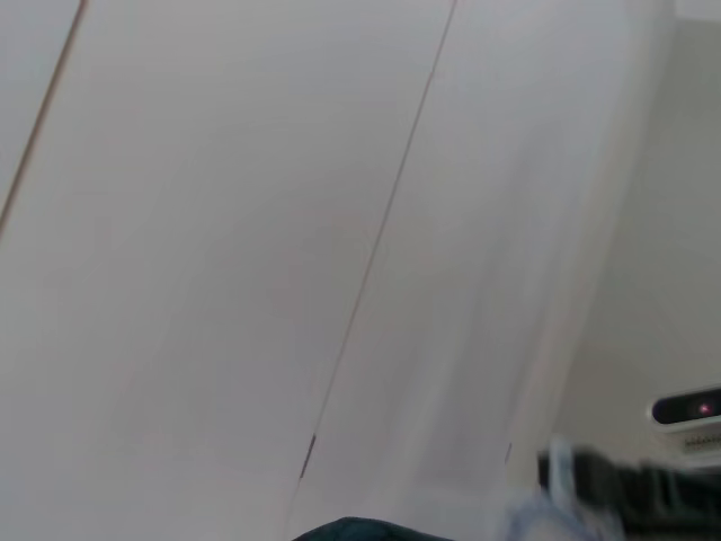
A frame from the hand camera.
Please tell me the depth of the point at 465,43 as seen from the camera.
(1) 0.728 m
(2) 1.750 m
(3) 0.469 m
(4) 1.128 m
1
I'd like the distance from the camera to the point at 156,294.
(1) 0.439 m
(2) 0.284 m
1
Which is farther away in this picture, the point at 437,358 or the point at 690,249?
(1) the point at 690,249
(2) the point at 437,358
1
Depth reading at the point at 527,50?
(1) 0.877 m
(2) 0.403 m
1
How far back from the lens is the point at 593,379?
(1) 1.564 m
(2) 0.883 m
1
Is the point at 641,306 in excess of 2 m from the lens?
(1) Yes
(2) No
2
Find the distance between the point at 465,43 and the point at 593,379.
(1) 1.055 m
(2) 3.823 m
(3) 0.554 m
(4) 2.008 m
1
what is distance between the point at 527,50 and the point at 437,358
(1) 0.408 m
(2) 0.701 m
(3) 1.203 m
1
